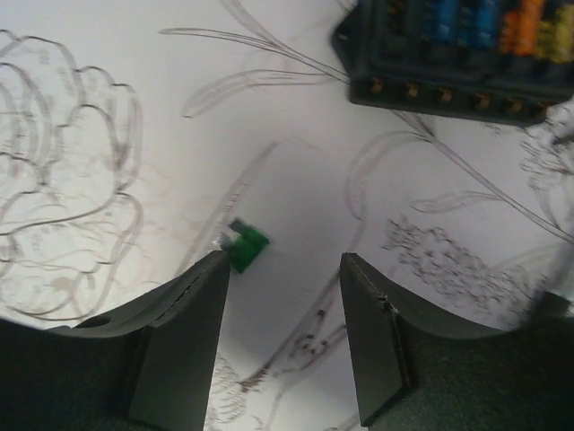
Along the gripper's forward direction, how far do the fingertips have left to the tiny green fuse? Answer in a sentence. Looking down the gripper's axis, the fingertips are behind the tiny green fuse by 0.6 cm.
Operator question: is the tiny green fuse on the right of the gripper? no
